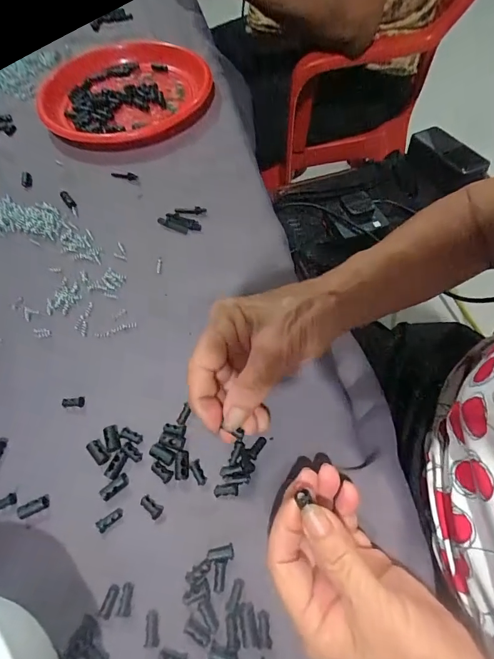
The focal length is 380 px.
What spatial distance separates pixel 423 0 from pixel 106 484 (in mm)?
763

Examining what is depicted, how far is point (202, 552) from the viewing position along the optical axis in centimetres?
25.3

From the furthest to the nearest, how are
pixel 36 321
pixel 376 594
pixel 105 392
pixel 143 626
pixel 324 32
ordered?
pixel 324 32 → pixel 36 321 → pixel 105 392 → pixel 143 626 → pixel 376 594

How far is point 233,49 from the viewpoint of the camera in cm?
75.7

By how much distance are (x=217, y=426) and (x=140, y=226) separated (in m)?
0.24

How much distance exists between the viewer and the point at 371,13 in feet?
1.79

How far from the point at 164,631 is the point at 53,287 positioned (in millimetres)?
294

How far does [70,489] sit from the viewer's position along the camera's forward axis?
10.92 inches

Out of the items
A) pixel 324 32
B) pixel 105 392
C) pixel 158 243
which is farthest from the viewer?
pixel 324 32

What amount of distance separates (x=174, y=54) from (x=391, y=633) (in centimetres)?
65.4

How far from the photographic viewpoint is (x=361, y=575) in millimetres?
191

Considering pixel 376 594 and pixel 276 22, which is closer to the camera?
pixel 376 594

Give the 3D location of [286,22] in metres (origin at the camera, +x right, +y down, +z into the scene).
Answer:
(0.059, -0.457, 0.572)

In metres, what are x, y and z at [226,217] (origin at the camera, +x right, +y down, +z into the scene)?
(-0.022, -0.120, 0.411)

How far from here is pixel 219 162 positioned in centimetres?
44.8

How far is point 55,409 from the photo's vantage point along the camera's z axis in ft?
1.01

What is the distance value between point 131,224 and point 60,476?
246 mm

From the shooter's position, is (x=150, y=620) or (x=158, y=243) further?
(x=158, y=243)

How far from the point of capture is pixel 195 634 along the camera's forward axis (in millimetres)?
229

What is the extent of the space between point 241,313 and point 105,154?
333 mm

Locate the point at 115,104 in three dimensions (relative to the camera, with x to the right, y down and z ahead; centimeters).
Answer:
(-17.3, -29.6, 50.6)

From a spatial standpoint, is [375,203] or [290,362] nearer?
[290,362]

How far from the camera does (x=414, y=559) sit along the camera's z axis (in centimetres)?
24.7
